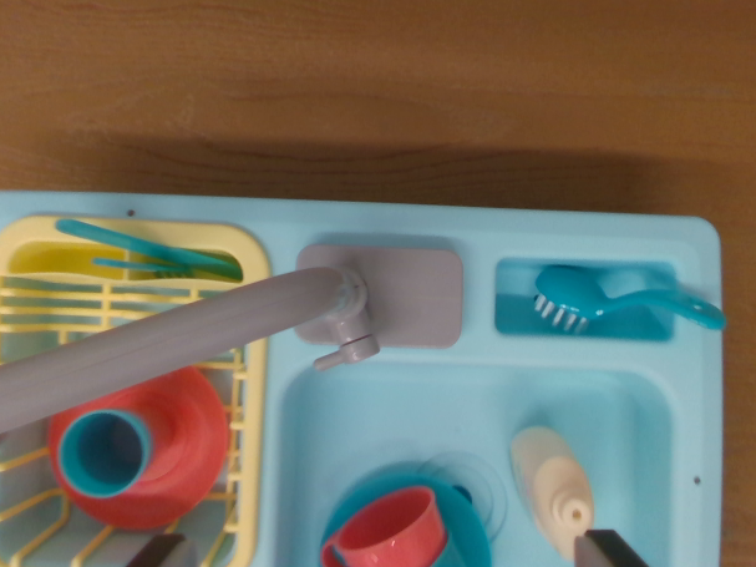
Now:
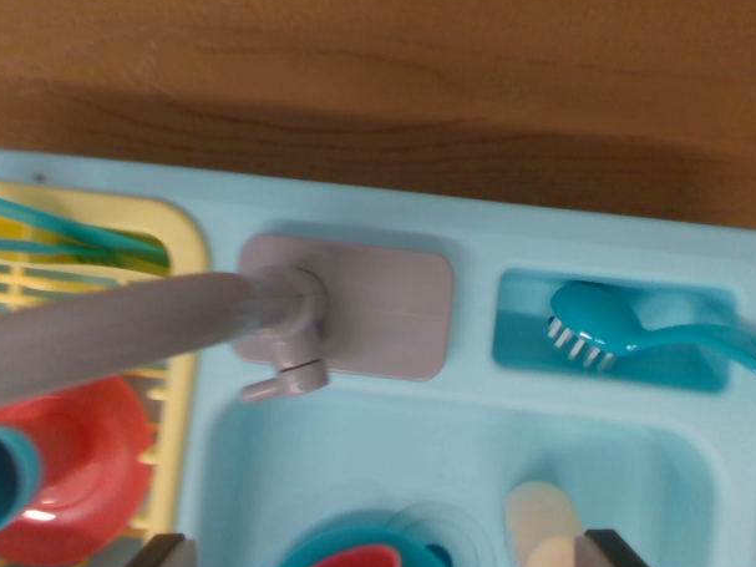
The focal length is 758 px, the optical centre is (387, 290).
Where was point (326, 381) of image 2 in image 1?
[378, 350]
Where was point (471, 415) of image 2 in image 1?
[477, 379]
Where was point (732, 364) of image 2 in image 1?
[676, 317]
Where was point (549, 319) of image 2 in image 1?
[535, 297]
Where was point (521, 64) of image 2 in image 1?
[493, 94]
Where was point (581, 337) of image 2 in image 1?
[561, 307]
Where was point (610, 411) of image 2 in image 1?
[588, 361]
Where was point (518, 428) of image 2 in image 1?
[515, 386]
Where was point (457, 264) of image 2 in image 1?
[463, 257]
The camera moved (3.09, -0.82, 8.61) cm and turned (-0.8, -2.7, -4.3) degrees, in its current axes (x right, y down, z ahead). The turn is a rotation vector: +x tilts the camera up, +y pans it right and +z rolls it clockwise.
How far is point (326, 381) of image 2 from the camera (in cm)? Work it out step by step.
In image 1: (378, 350)
Lens distortion: small
With the camera's turn undone = (378, 350) rotated by (0.8, 2.7, 4.3) degrees = (410, 340)
Shift in x = 410 - 326 = 84 px
Pixels from centre = 410 - 387 = 23 px
Depth = (focal length × move right - pixels from centre × move ahead) / shift = (758 × 3.09 - 23 × 8.61) / 84 = (2342.22 - 198.03) / 84 = 2144.19 / 84 = 25.5 cm
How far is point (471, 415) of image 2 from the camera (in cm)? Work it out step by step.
In image 1: (477, 379)
Lens distortion: small
With the camera's turn undone = (477, 379) rotated by (0.8, 2.7, 4.3) degrees = (507, 377)
Shift in y = 377 - 415 = -38 px
Pixels from centre = 377 - 290 = 87 px
Depth = (focal length × move down - pixels from centre × move ahead) / shift = (758 × (-0.82) - 87 × 8.61) / (-38) = (-621.56 - 749.07) / (-38) = -1370.63 / (-38) = 36.1 cm
